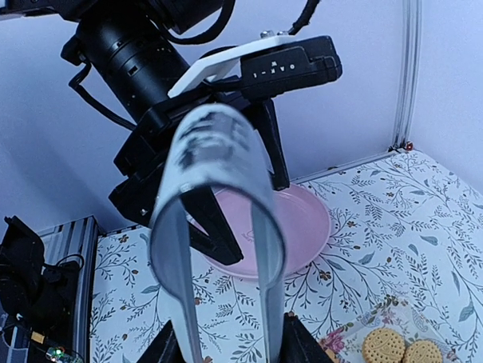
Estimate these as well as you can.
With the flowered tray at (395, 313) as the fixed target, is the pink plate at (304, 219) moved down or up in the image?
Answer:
down
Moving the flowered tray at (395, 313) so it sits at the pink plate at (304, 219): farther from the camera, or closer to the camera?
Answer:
farther
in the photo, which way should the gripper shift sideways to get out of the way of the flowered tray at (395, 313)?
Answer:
left
